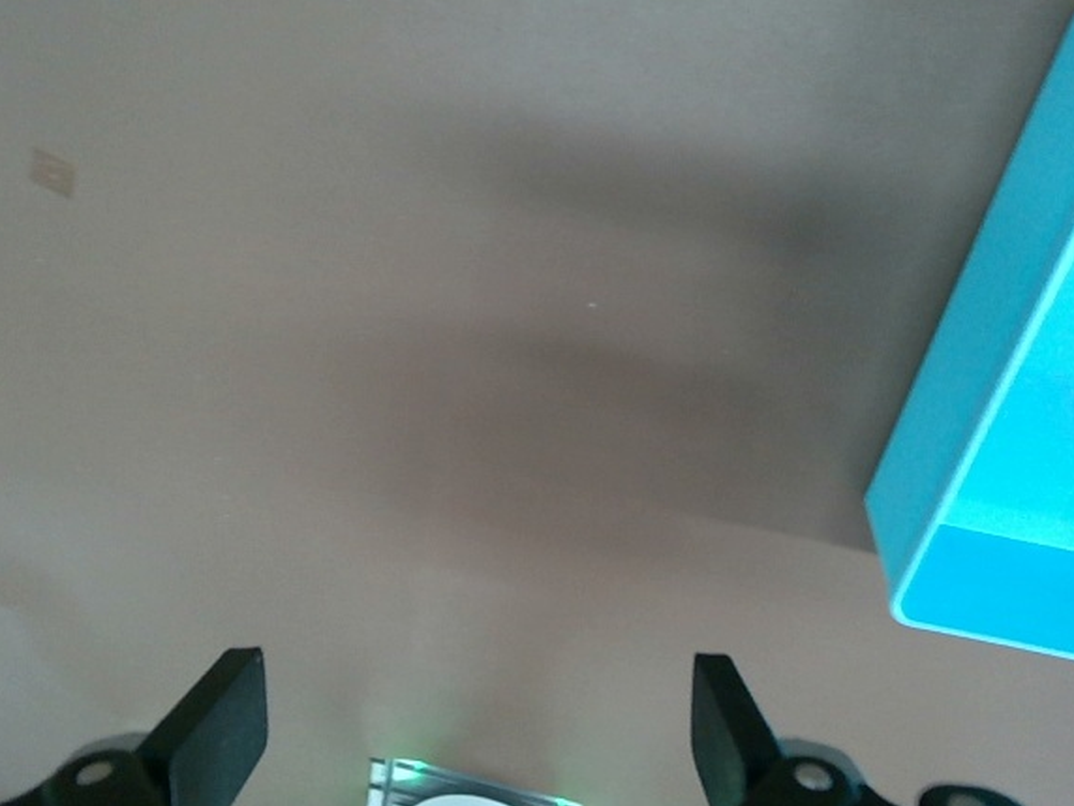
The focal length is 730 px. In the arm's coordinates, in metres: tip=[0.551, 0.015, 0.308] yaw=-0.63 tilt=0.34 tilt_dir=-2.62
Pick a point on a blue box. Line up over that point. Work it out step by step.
Blue box: pixel (999, 496)
Where the gripper would land: (583, 293)
Offset right in the image ≈ 0.270 m
Offset up in the image ≈ -0.125 m
Image right, in the arm's axes = (cos(yaw), sin(yaw)) = (cos(-0.63), sin(-0.63)) = (0.808, -0.589)
Image up, in the arm's axes = (-sin(yaw), cos(yaw)) = (0.589, 0.808)
Move = offset right × image right + offset up × image up = 0.270 × (0.808, -0.589) + (-0.125) × (0.589, 0.808) = (0.145, -0.260) m
Goal = tip + move = (0.551, 0.015) + (0.145, -0.260) = (0.696, -0.245) m
Length of the move = √(0.145² + (-0.260)²) = 0.298 m
Lined up to begin with (within 0.02 m)? 0.298 ≥ 0.02, so no
